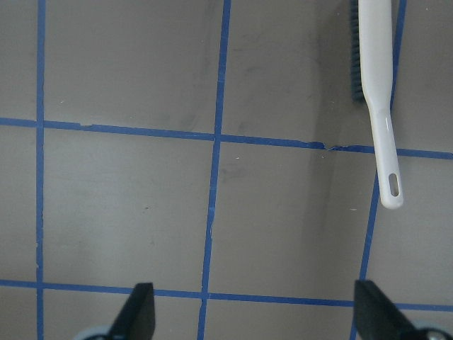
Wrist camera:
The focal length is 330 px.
Along its longest axis, the handle at column 391, row 188 measures 12 centimetres.
